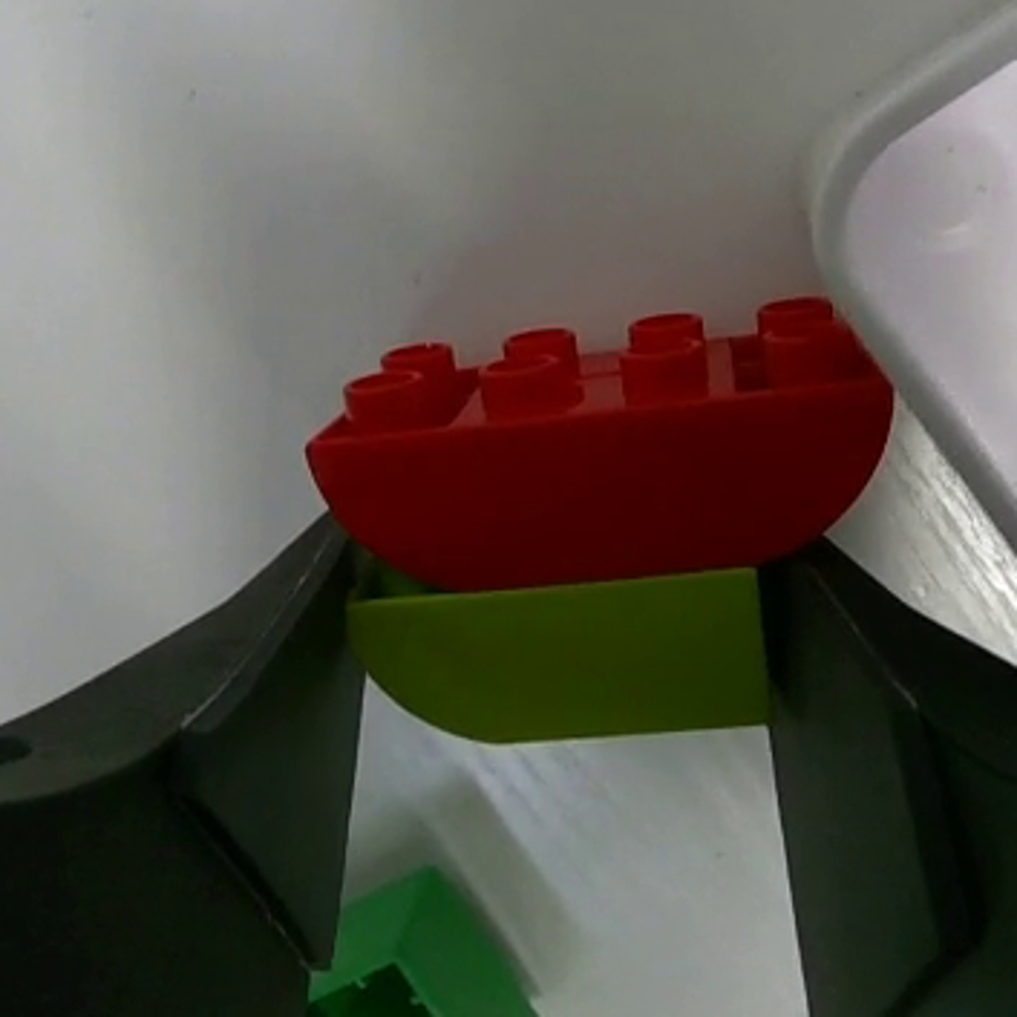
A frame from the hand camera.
Along the horizontal axis of the image, is the green brick at (x=658, y=655) left or right of the green lego at (x=422, y=980)?
Right

Tell me whether the green brick at (x=658, y=655) needs to go down or up in the image to reach the green lego at (x=422, y=980).
Down

To get to the small red studded plastic brick at (x=669, y=453), must the green lego at (x=422, y=980) move right or left in the picture?
Right

Down or up in the picture: which way must the small red studded plastic brick at (x=669, y=453) go to end up at the green brick at (x=658, y=655)?
Down

